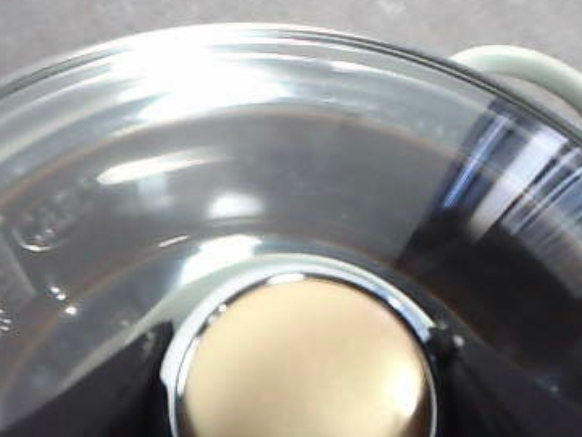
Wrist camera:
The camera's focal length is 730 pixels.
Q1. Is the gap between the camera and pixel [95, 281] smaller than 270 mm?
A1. Yes.

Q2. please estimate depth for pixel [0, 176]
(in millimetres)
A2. 188 mm.

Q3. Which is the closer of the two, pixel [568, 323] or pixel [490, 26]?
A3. Pixel [568, 323].

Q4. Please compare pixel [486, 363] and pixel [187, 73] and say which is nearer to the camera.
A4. Pixel [486, 363].

